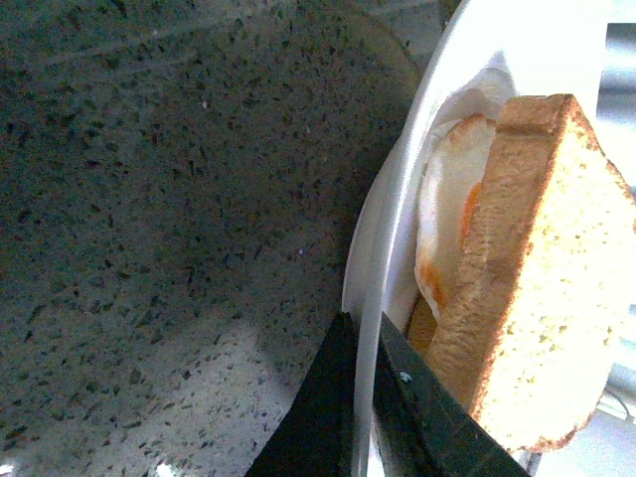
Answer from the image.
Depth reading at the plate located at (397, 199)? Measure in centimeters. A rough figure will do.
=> 8 cm
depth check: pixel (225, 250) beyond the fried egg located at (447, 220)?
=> no
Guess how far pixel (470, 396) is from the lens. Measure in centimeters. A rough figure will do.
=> 11 cm
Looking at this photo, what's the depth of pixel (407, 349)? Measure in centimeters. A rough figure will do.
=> 8 cm
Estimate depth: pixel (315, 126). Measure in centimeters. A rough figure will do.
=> 11 cm
